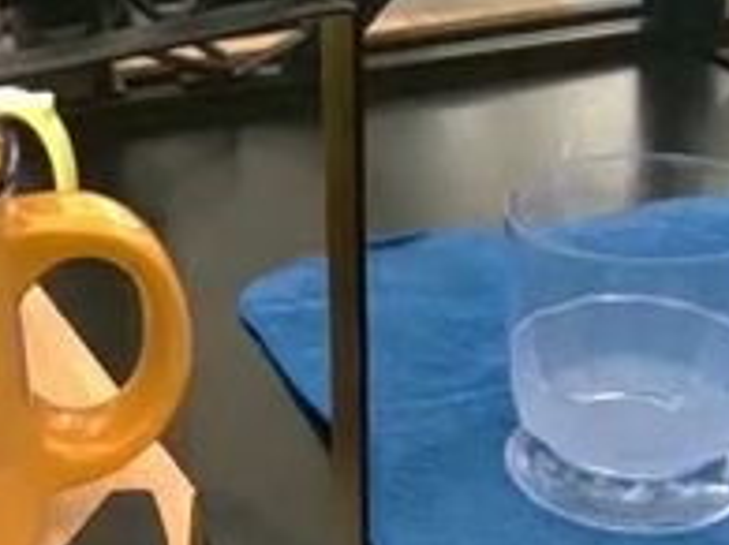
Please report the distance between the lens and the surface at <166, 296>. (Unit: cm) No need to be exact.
~27 cm
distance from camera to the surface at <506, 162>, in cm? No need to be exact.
~61 cm
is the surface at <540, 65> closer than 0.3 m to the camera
no
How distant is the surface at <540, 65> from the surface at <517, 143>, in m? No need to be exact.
~0.12 m
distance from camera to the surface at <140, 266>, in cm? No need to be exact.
~26 cm
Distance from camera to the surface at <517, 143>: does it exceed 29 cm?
yes
